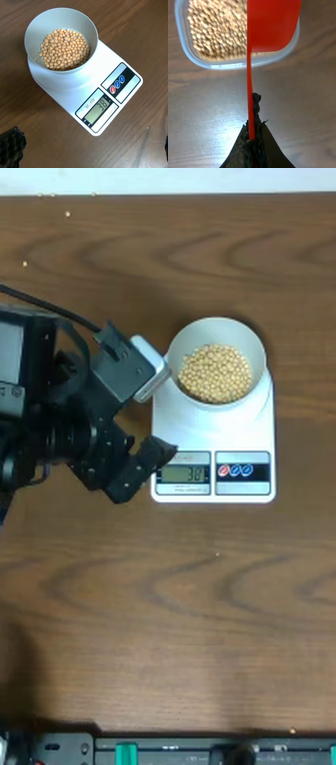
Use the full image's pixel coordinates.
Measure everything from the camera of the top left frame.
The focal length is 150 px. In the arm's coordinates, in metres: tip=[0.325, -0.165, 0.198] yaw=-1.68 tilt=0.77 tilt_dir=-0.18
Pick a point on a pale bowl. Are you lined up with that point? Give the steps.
Pale bowl: pixel (34, 32)
Going straight down, the gripper lands at: (88, 134)
Error right in the image ≈ -0.098 m
Error up in the image ≈ 0.166 m
Image right, in the arm's axes = (cos(yaw), sin(yaw)) = (cos(-1.68), sin(-1.68)) = (-0.109, -0.994)
Image up, in the arm's axes = (-sin(yaw), cos(yaw)) = (0.994, -0.109)
Move = error right × image right + error up × image up = -0.098 × (-0.109, -0.994) + 0.166 × (0.994, -0.109) = (0.176, 0.079) m
Target = tip + move = (0.325, -0.165) + (0.176, 0.079) = (0.501, -0.086) m
Length of the move = √(0.176² + 0.079²) = 0.193 m
Lined up (within 0.02 m)? 0.193 ≥ 0.02, so no
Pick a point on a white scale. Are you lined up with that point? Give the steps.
White scale: pixel (106, 60)
Going straight down, the gripper lands at: (88, 134)
Error right in the image ≈ 0.034 m
Error up in the image ≈ 0.143 m
Image right, in the arm's axes = (cos(yaw), sin(yaw)) = (cos(-1.68), sin(-1.68)) = (-0.109, -0.994)
Image up, in the arm's axes = (-sin(yaw), cos(yaw)) = (0.994, -0.109)
Move = error right × image right + error up × image up = 0.034 × (-0.109, -0.994) + 0.143 × (0.994, -0.109) = (0.138, -0.049) m
Target = tip + move = (0.325, -0.165) + (0.138, -0.049) = (0.463, -0.214) m
Length of the move = √(0.138² + (-0.049)²) = 0.146 m
Lined up (within 0.02 m)? 0.146 ≥ 0.02, so no
